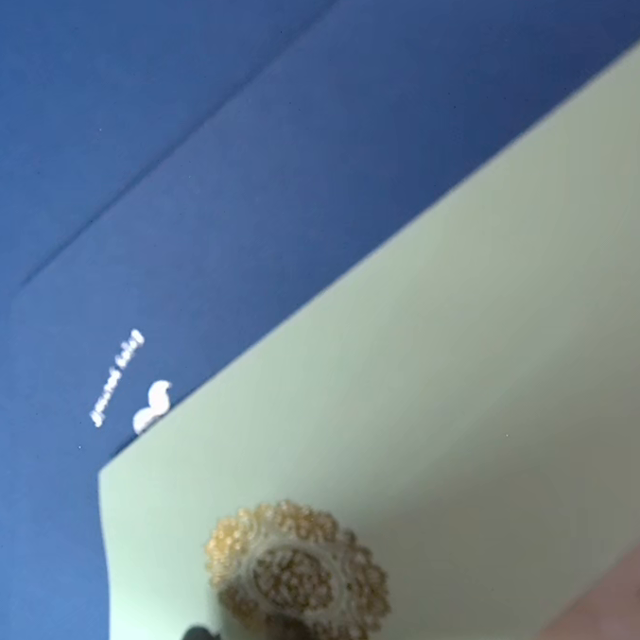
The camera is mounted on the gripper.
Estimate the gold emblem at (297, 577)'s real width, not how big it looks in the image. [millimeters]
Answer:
16 millimeters.
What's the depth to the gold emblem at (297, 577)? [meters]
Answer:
0.090 meters.
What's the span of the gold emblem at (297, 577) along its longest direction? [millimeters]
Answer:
27 millimeters.
